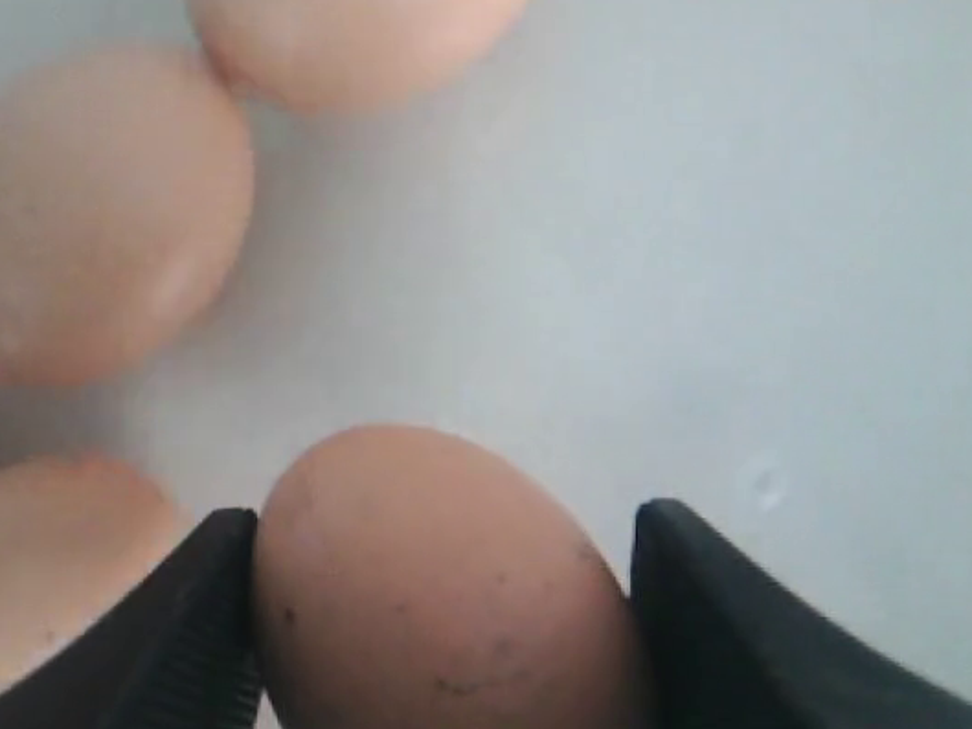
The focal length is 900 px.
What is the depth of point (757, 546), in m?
0.16
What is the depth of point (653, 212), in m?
0.16
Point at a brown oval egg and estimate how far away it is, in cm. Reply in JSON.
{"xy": [451, 649], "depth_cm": 8.1}
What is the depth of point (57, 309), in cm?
13.1
